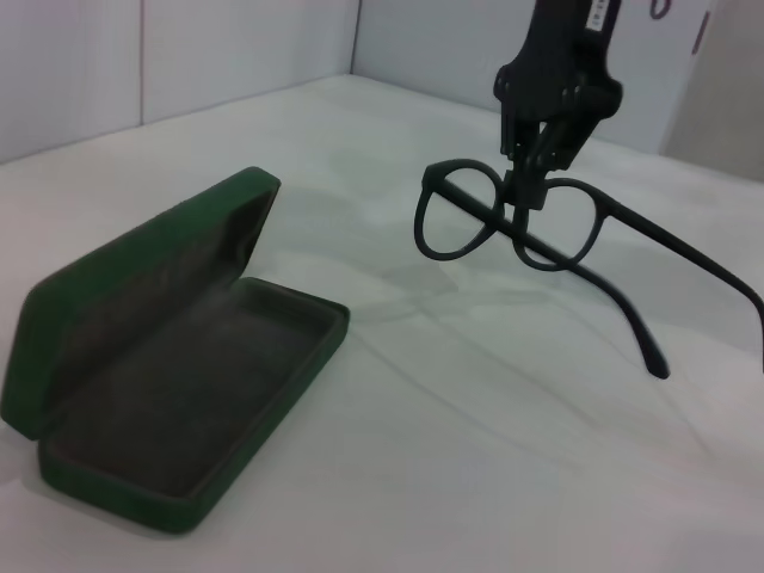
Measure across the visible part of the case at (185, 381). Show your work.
Actual span: about 10.0 cm
Opposite edges: (109, 242), (237, 477)
Span in pixels = sqrt((237 - 109)^2 + (477 - 242)^2) = 268 px
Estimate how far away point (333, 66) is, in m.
0.89
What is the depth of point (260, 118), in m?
0.70
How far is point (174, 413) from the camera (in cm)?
29.9
